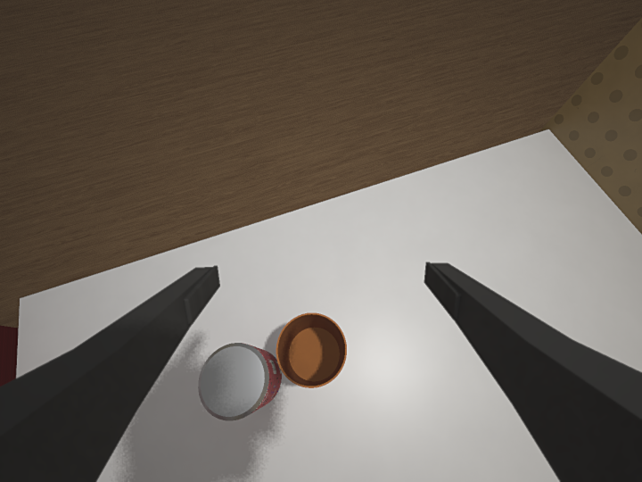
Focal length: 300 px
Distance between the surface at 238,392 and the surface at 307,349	13 centimeters
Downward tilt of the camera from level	66°
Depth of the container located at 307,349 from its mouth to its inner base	10 centimeters
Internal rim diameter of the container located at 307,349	7 centimeters
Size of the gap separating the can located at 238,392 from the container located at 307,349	1 centimeter
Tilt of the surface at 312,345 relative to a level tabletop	0°
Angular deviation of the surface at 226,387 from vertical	90°
